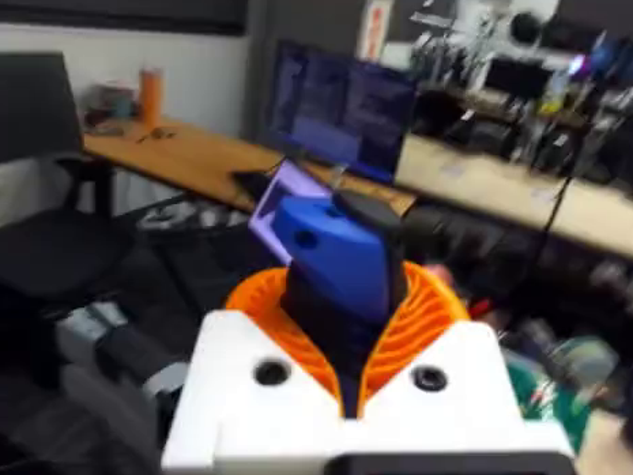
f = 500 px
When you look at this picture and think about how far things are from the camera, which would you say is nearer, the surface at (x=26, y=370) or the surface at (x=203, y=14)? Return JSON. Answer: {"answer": "surface at (x=26, y=370)"}
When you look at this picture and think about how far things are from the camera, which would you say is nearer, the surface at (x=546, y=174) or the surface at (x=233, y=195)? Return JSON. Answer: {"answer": "surface at (x=233, y=195)"}
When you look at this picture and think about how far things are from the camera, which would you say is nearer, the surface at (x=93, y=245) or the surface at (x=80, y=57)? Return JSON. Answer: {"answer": "surface at (x=93, y=245)"}
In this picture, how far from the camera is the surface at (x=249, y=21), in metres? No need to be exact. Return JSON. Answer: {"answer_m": 3.2}
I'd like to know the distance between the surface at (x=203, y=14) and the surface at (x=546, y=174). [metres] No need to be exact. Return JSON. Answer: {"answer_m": 2.1}
